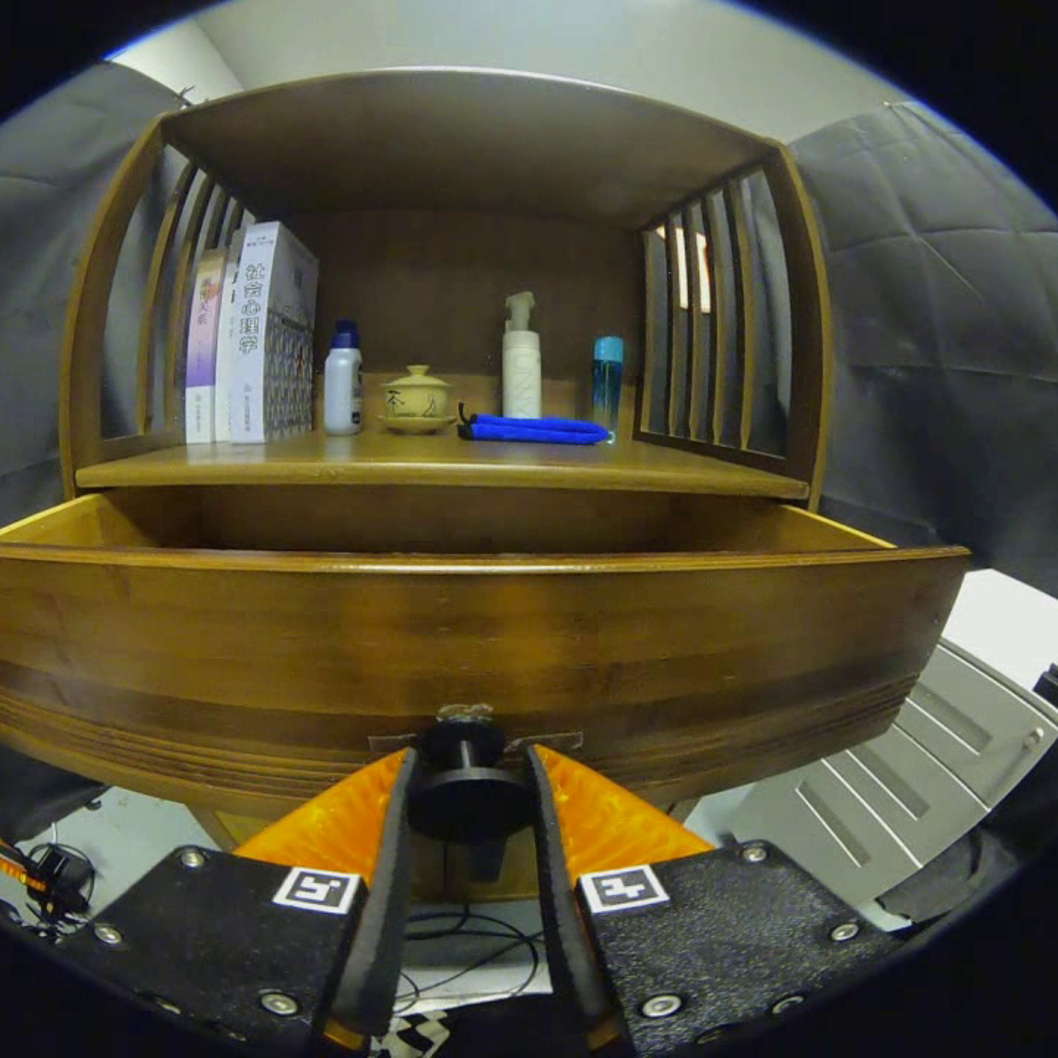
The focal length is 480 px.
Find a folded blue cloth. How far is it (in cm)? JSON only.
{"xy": [534, 429], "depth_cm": 44.1}
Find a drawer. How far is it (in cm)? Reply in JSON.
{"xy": [105, 517], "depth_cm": 26.1}
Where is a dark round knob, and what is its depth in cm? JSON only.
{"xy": [466, 794], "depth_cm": 11.4}
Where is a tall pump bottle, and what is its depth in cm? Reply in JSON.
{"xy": [522, 360], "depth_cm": 49.0}
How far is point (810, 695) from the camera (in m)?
0.158
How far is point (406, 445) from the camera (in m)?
0.374
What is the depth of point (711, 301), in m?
0.378
